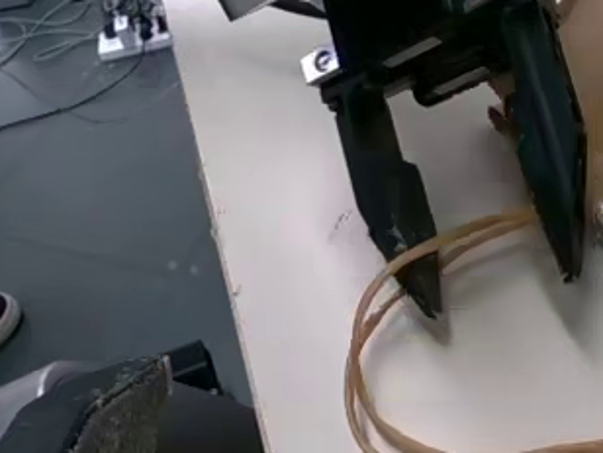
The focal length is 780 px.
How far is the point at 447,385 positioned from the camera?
23.9 cm

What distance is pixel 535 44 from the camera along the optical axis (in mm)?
218

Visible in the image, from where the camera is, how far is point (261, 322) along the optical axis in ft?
0.909

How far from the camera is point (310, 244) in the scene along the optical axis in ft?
0.980

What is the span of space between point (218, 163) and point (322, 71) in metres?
0.106

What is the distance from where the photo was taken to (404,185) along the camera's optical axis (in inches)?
9.72

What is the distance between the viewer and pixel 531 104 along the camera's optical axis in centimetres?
21.8

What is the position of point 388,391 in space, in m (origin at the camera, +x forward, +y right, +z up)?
(0.243, 0.028, -0.053)

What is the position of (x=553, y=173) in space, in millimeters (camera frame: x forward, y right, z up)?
(213, 69, 14)

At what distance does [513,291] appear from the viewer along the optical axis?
0.253 metres

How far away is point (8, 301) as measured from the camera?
4.077ft

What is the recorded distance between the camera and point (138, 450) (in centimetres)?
8.9

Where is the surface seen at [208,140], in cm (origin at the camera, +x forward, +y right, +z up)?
(36.2, -4.2, 3.8)
